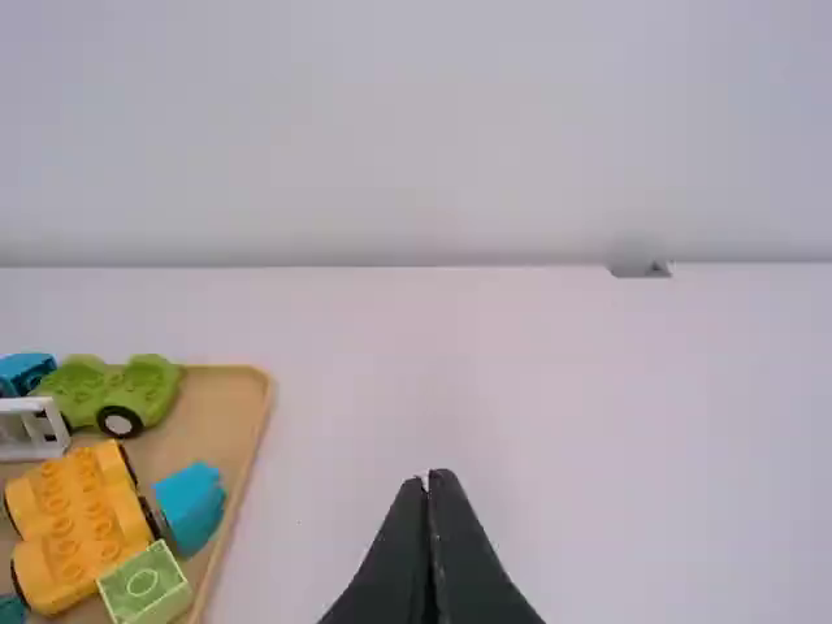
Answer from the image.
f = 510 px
Q1. Does the TCP fall short of the tan tray at x=198, y=406 after 0.6 metres along its heading? Return a boolean.
A1. False

Q2. how much do i slide the jaws over and up or down so they're lined up on the pale green block at x=144, y=584
Measure in metres. Reply in plain English.
A2. Adjust 0.137 metres to the left and 0.150 metres down.

Q3. how far to strafe and how far to raise or lower to aim at the blue block at x=190, y=505
Measure in metres. Reply in plain English.
A3. 0.127 metres to the left and 0.136 metres down to line up with the blue block at x=190, y=505.

Q4. How far ahead of your fingertips is the pale green block at x=144, y=584, counting only the way the gripper faces, in metres? Reply in plain English.
A4. Estimated 0.091 metres.

